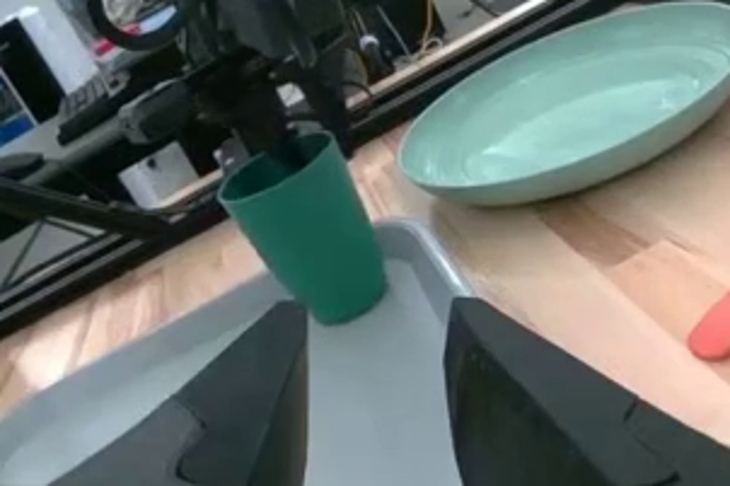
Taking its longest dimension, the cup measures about 11.0cm.
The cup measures 6.9cm across.
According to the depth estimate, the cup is 45.7cm from the camera.
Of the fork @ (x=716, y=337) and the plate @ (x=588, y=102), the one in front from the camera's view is the fork.
